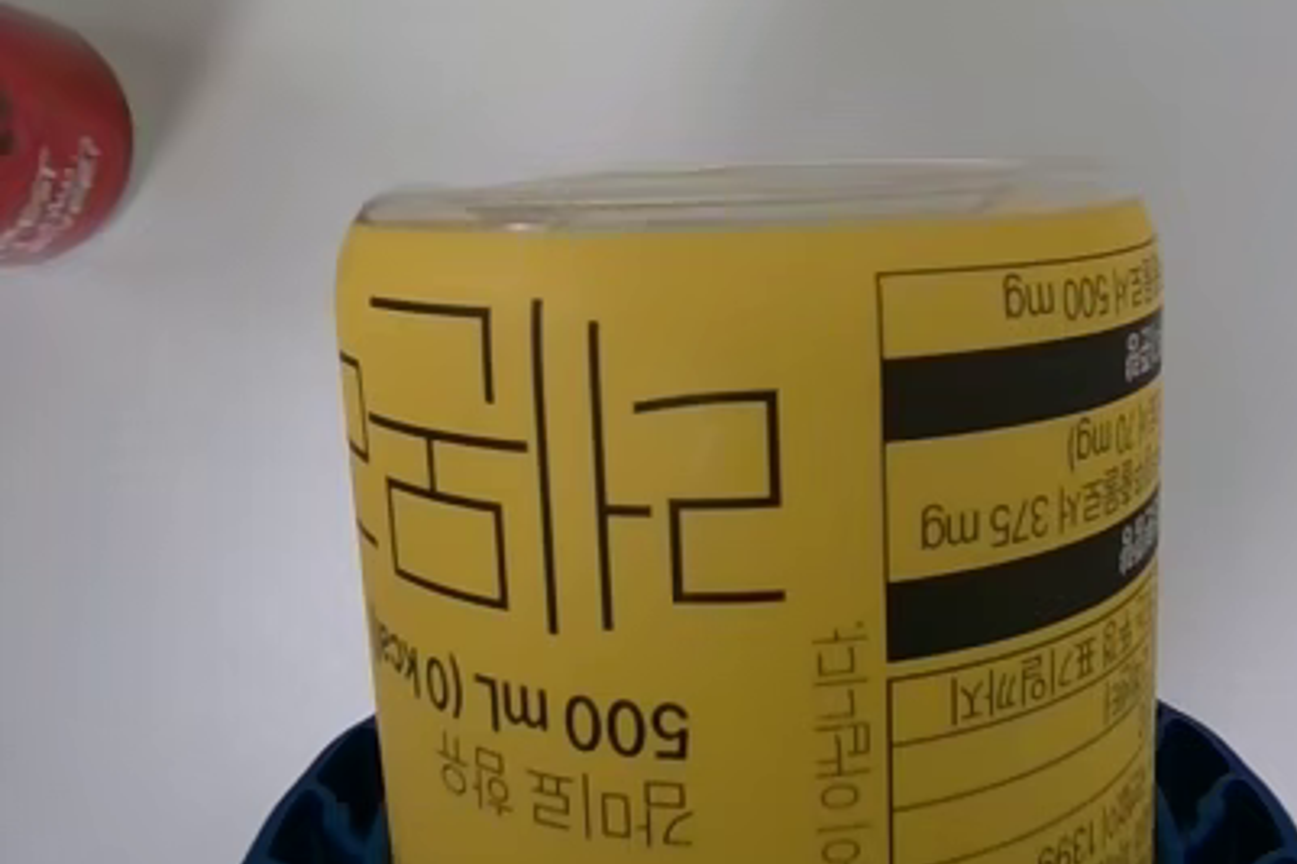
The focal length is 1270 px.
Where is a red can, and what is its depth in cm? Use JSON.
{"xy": [50, 131], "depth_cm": 22.5}
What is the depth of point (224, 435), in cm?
26.9
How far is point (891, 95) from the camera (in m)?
0.283
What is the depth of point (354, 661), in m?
0.274
